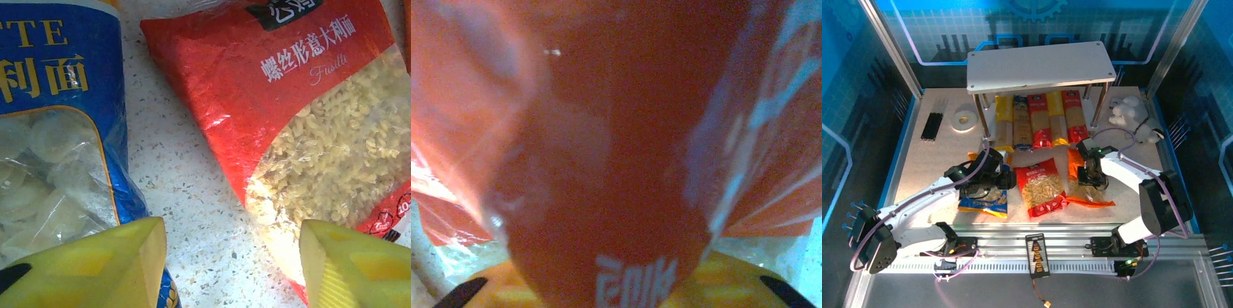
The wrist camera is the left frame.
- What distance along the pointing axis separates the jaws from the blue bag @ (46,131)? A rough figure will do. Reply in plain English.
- Looking down the gripper's axis, the fingertips are behind the blue bag @ (46,131) by 0.04 m.
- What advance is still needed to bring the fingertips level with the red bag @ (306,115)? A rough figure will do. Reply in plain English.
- The approach-axis offset between the TCP and the red bag @ (306,115) is 0.10 m.
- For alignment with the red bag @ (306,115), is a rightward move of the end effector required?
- Yes
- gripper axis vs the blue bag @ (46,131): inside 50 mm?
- No
